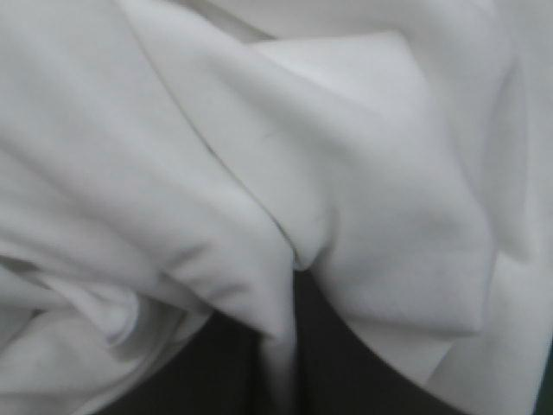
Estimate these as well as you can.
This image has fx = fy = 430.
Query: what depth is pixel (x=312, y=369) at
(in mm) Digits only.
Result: 71
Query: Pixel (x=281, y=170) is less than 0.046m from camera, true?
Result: nope
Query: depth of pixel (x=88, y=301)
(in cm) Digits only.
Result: 10.1
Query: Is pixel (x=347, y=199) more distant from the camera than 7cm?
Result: yep
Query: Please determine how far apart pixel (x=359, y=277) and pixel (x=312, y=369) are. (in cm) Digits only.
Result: 4.0
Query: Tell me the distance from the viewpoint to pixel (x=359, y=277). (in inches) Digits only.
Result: 4.2
